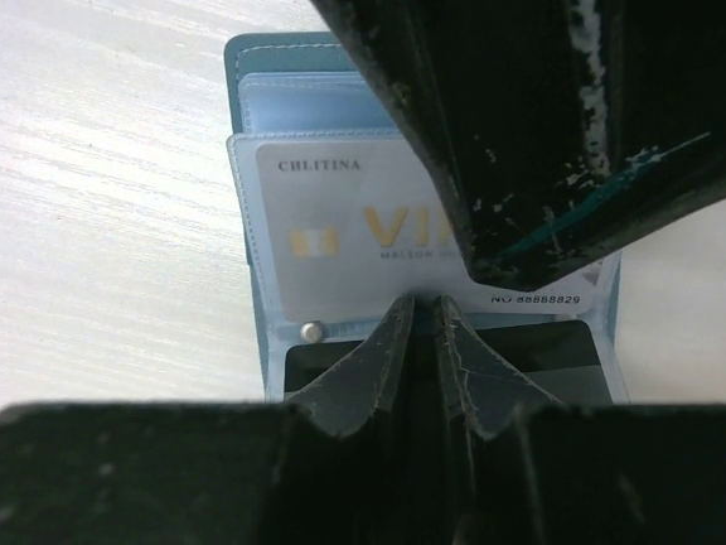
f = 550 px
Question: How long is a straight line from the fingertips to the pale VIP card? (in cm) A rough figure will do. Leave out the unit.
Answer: 3

